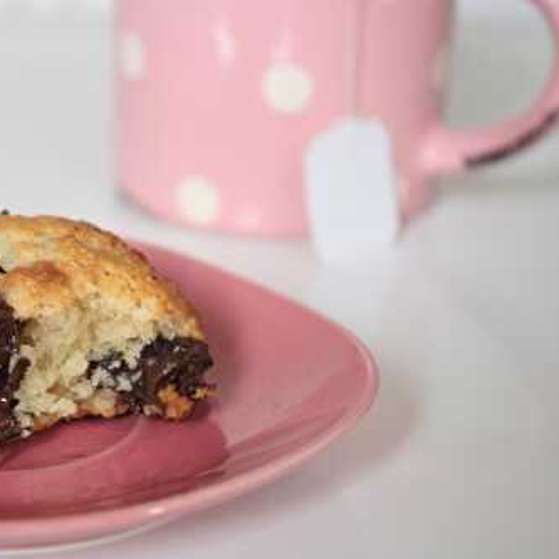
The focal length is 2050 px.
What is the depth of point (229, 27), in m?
0.48
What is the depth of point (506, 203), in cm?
54.9
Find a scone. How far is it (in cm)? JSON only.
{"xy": [4, 339], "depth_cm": 37.1}
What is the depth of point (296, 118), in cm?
48.7
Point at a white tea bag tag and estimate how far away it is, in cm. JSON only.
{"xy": [351, 188], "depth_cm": 49.5}
